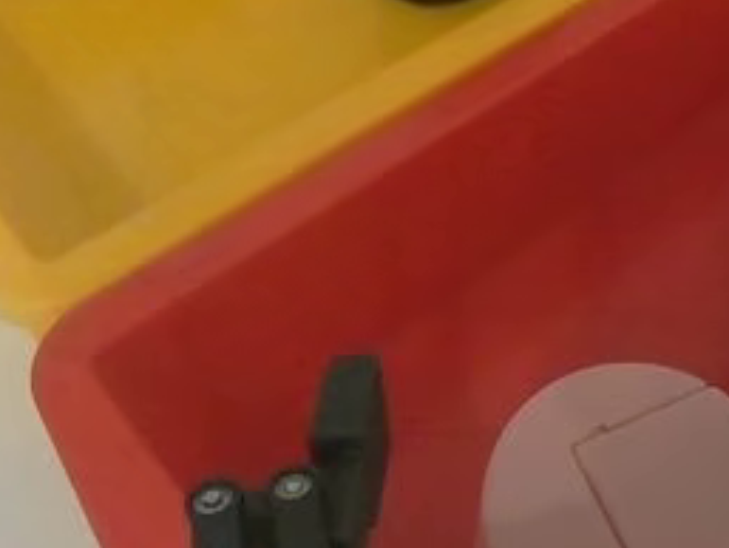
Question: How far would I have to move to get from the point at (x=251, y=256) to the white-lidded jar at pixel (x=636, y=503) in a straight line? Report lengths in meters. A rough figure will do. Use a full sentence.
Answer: The Euclidean distance from the point at (x=251, y=256) to the white-lidded jar at pixel (x=636, y=503) measures 0.10 m.

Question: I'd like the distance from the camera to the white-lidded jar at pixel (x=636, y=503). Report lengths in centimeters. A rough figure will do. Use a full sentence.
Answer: The camera is separated from the white-lidded jar at pixel (x=636, y=503) by 18 cm.

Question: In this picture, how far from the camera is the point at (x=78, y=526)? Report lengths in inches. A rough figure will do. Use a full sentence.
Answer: The camera sees the point at (x=78, y=526) at a depth of 11 in.

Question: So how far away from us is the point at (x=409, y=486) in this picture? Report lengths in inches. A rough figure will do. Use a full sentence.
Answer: Seen from the camera, the point at (x=409, y=486) lies at a depth of 11 in.

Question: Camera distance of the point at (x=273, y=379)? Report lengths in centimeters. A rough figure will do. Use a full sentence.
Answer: The point at (x=273, y=379) appears at a camera distance of 27 cm.

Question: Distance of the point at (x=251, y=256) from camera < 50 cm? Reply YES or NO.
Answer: YES

